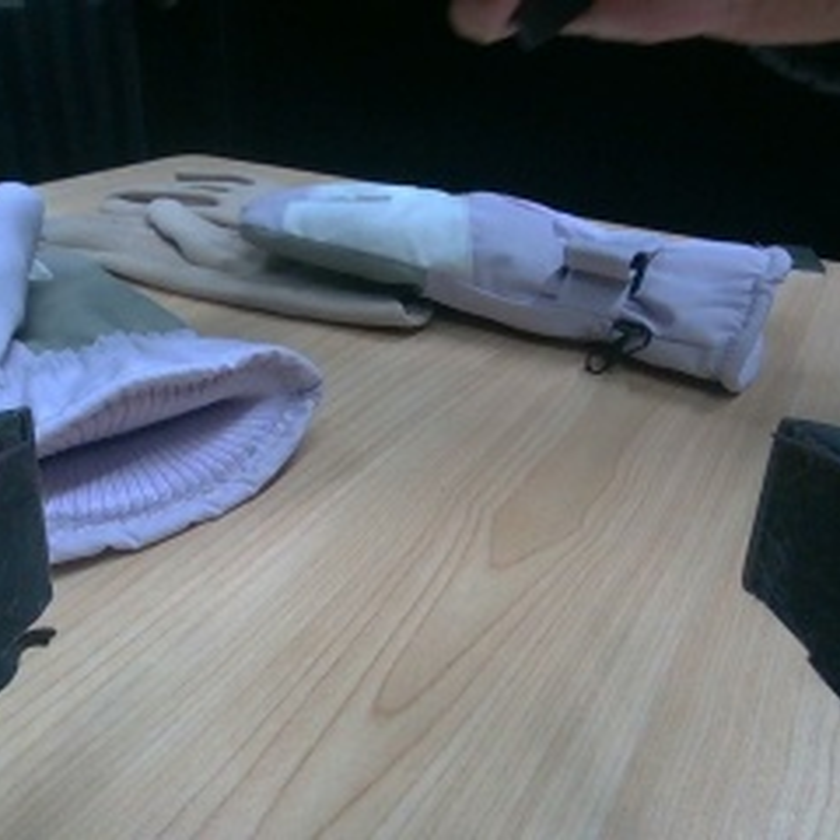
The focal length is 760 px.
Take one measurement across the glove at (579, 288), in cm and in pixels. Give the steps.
Physical span ≈ 22.6 cm
Edges: (241, 222), (763, 324)
Span in the image = √((763 − 241)² + (324 − 222)²) = 532 px
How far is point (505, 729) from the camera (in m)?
0.157
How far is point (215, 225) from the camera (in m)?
0.447
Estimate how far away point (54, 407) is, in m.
0.208
